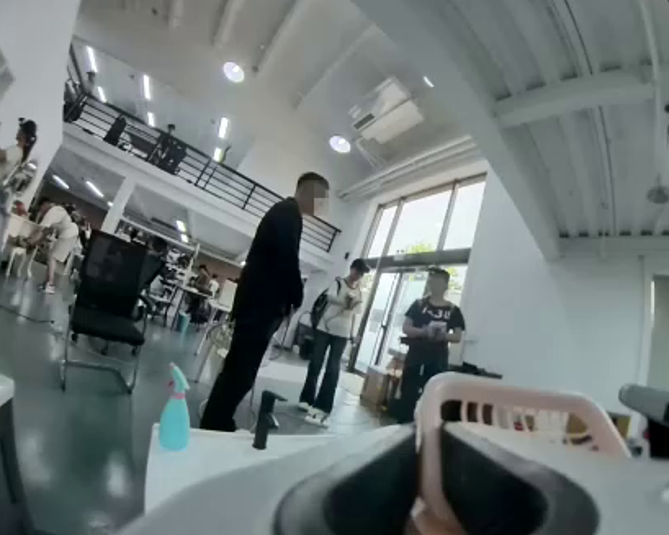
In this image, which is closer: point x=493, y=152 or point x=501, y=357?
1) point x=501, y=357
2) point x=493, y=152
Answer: 2
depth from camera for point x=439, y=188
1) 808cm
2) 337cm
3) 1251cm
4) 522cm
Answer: 4
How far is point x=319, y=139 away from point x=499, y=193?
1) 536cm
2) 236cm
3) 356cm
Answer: 1
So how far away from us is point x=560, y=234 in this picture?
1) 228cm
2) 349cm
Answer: 1
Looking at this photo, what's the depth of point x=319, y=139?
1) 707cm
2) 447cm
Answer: 1
